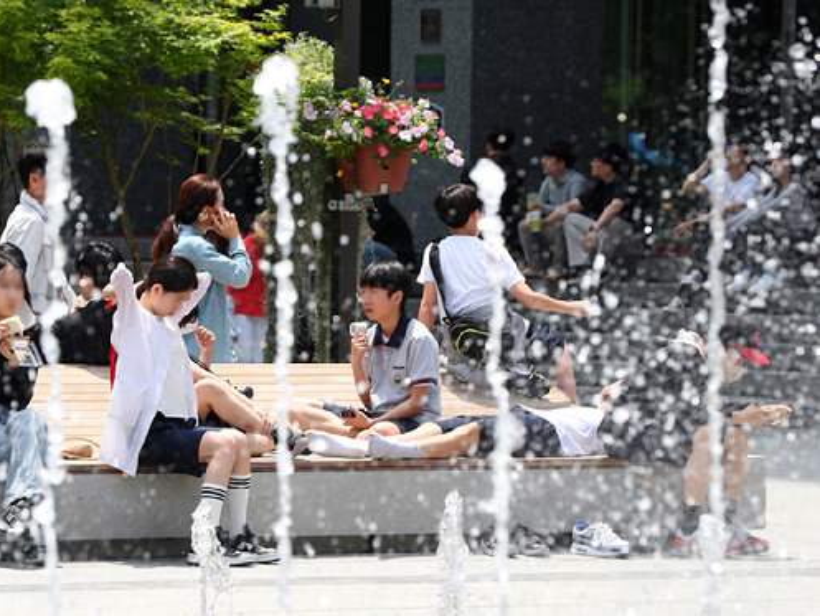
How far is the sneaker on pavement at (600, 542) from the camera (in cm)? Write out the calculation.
Endpoints: (571, 540), (630, 543)
Real size ≈ 26.4 cm
Apparent size = sqrt((630 - 571)^2 + (543 - 540)^2) = 59 px
Focal length ≈ 2990 px
Depth = focal length * real size / apparent size = 2990 * 26.4 / 59 = 1337.9 cm
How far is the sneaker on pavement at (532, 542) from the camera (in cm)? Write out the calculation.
Endpoints: (510, 533), (550, 555)
Real size ≈ 20.4 cm
Apparent size = sqrt((550 - 510)^2 + (555 - 533)^2) = 46 px
Depth = focal length * real size / apparent size = 2990 * 20.4 / 46 = 1326.0 cm
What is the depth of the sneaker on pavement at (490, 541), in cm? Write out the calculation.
Endpoints: (477, 544), (518, 547)
Real size ≈ 18.4 cm
Apparent size = sqrt((518 - 477)^2 + (547 - 544)^2) = 41 px
Depth = focal length * real size / apparent size = 2990 * 18.4 / 41 = 1341.9 cm
